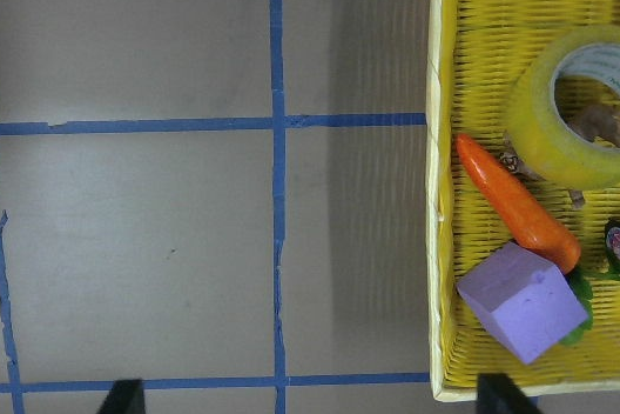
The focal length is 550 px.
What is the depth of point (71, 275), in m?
0.475
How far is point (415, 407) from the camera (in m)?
0.507
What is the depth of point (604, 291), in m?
0.469
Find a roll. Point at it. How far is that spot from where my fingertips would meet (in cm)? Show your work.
Where the fingertips would meet: pixel (307, 389), depth ≈ 16.0 cm
Roll: pixel (601, 54), depth ≈ 39.2 cm
Ahead = object depth - fingertip depth = 39.2 - 16.0 = 23.2 cm
Right of the fingertips ≈ 23.0 cm
Down from the fingertips ≈ -15.7 cm
Straight-line distance = √(ahead² + right² + down²) = √(23.2² + 23.0² + (-15.7)²) = 36.2 cm
